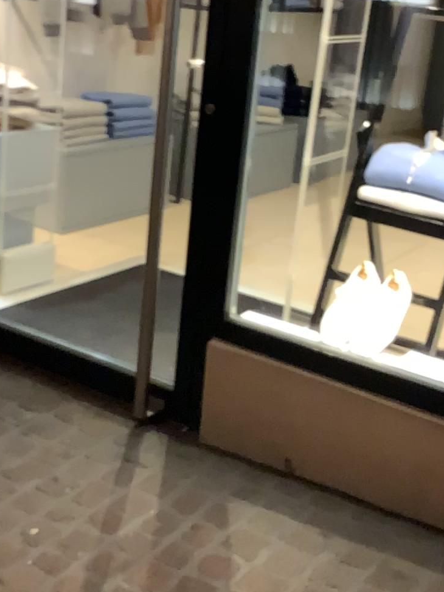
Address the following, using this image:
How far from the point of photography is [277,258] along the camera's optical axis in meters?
4.79

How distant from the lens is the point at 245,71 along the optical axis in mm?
2534

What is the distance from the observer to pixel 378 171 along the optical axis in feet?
9.58

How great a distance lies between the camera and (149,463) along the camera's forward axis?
271 centimetres

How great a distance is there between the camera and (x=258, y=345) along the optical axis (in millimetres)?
2729

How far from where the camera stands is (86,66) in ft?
15.6

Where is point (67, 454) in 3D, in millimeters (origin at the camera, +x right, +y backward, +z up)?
(-423, -2732, -433)

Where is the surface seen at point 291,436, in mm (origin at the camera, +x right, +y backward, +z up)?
(186, -2661, -376)

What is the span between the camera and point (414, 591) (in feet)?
7.32

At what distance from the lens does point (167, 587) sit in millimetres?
2217

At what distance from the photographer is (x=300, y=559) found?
7.63ft
